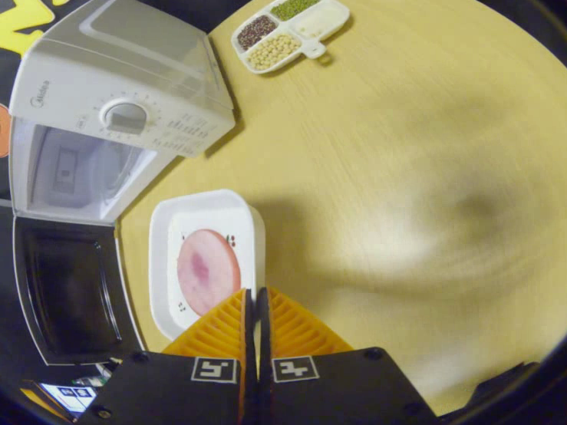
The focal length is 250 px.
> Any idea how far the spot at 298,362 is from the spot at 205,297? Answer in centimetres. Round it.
The distance of the spot at 298,362 from the spot at 205,297 is about 13 cm.
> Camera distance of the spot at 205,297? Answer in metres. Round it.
The z-distance from the camera to the spot at 205,297 is 0.18 m.
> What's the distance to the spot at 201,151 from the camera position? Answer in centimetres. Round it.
In this image, the depth of the spot at 201,151 is roughly 28 cm.
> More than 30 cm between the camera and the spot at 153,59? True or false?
false
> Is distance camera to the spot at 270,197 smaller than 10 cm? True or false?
false
